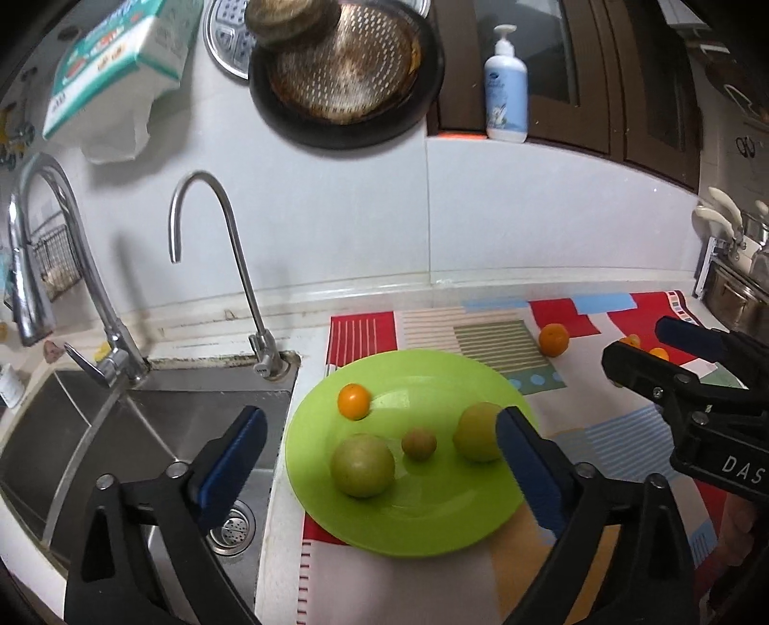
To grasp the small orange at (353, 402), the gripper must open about three centimetres.
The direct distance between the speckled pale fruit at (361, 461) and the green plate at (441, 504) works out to seven centimetres.
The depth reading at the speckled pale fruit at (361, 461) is nineteen centimetres.
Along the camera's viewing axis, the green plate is nineteen centimetres out.
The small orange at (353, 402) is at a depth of twenty-six centimetres.
